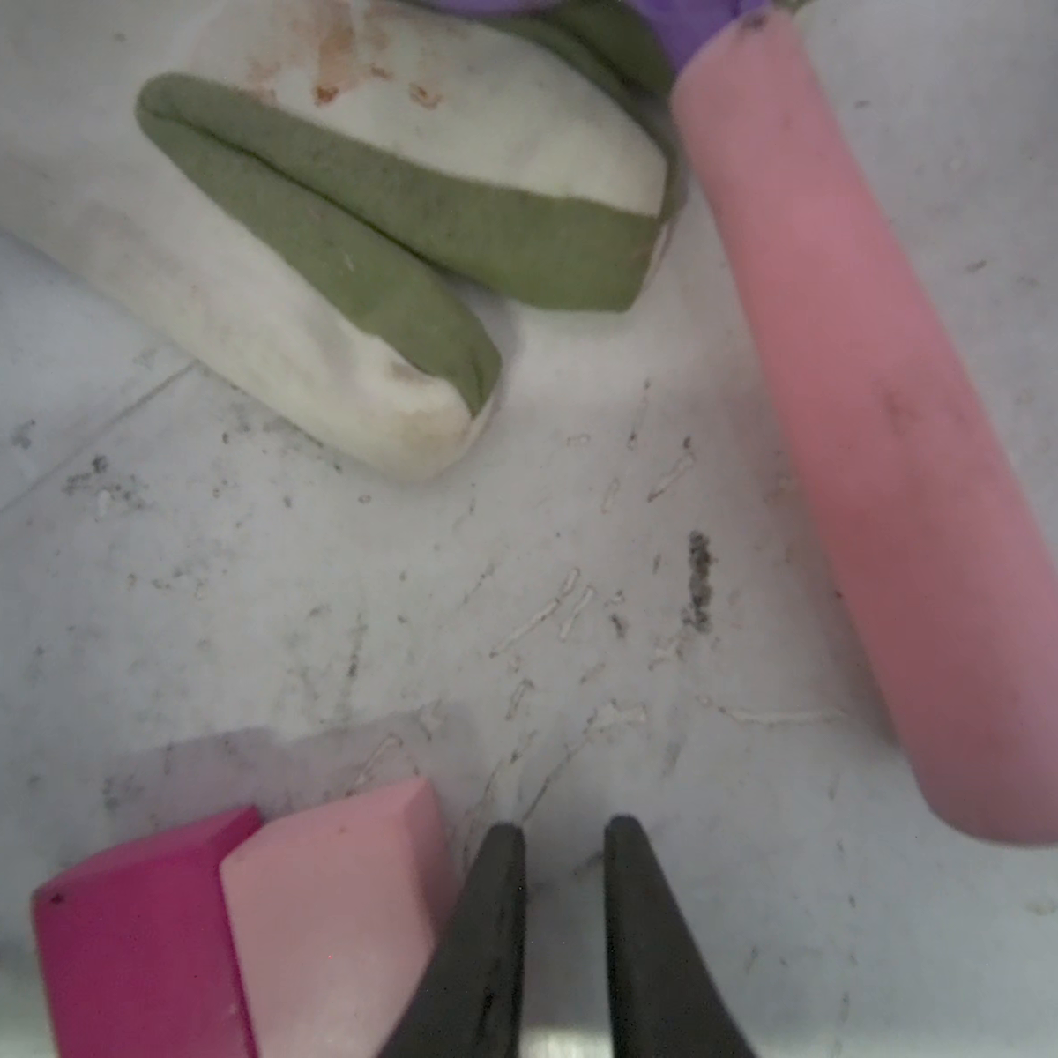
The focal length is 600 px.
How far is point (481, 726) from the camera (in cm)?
10.1
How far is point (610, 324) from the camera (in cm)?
10.4
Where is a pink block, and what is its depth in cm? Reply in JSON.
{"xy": [130, 916], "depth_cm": 9.0}
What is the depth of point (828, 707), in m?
0.097
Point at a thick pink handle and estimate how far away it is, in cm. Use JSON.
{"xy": [1000, 699], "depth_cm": 7.1}
